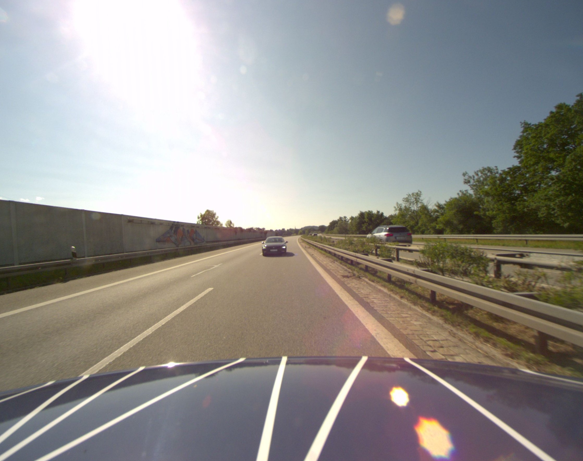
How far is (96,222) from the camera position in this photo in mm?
13146

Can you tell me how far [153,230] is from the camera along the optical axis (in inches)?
742

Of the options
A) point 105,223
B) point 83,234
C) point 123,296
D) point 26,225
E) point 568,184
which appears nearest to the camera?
point 123,296

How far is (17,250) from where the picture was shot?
9.15 metres

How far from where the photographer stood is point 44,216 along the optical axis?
10.3m

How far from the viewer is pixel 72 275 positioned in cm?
996

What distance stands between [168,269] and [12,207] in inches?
248

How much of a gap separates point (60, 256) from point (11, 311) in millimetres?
6923

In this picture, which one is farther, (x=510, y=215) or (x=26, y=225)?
(x=510, y=215)

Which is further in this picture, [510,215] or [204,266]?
[510,215]

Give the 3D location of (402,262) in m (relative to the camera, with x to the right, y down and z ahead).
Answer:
(4.17, 1.24, 9.07)

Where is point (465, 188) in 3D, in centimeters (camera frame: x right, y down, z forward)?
(3703, -883, 5241)

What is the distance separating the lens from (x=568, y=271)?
3.63 metres

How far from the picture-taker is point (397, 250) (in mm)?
8159

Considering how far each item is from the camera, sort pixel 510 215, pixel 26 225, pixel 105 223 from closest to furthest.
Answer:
pixel 26 225 < pixel 105 223 < pixel 510 215

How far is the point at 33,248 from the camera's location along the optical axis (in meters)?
9.75

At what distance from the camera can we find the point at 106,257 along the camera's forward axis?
13.7m

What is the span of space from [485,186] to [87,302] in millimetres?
58997

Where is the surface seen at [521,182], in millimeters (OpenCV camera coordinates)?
(35979, -7457, 38765)

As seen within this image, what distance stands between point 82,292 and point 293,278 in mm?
6950

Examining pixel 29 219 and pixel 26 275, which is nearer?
pixel 26 275

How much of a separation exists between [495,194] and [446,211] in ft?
56.9

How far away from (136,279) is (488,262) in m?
11.3
